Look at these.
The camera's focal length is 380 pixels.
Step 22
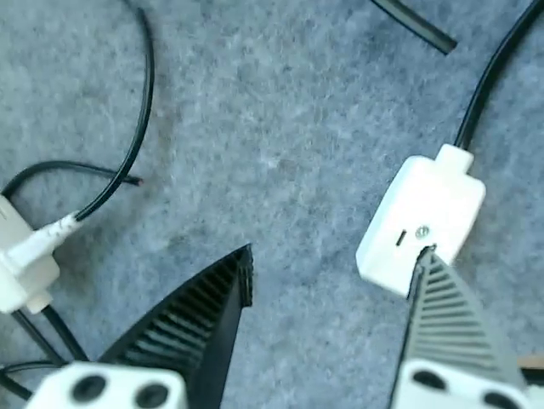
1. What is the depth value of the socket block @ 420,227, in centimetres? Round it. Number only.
14
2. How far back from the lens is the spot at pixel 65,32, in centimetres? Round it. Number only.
16
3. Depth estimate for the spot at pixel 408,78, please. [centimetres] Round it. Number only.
14
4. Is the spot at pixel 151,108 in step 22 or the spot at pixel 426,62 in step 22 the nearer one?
spot at pixel 426,62 in step 22
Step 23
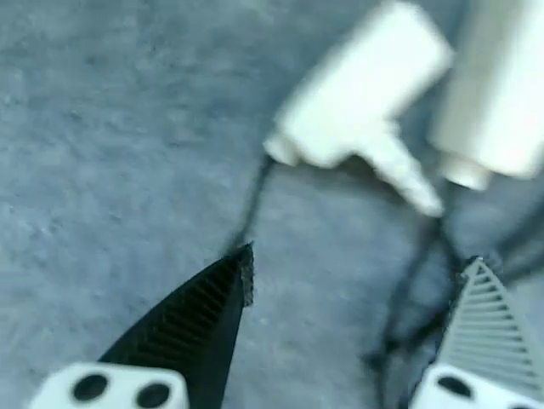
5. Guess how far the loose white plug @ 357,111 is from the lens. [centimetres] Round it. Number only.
11
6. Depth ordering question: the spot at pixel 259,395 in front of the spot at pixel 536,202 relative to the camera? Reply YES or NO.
NO
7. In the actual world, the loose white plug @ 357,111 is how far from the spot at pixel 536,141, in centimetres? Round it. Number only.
5
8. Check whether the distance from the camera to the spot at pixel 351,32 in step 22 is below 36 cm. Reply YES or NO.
YES
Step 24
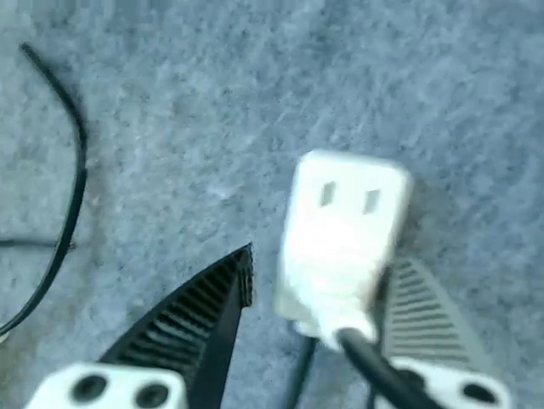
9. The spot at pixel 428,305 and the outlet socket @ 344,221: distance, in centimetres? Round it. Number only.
3
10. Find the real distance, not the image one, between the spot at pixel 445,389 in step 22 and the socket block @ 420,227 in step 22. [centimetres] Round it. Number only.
7
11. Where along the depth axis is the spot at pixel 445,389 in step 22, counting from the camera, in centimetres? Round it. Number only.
7
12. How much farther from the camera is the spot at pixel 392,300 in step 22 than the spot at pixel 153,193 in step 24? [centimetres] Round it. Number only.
3
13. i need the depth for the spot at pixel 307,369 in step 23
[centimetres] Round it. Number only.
17
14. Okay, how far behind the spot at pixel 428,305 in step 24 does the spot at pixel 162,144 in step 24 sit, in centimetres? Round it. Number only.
4
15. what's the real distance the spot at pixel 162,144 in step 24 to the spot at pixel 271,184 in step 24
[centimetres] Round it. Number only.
4
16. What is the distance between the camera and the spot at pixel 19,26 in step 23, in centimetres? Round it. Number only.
14
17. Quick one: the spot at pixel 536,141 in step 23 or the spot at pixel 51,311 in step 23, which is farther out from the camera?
spot at pixel 51,311 in step 23
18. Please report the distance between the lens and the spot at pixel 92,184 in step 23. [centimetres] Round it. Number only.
15
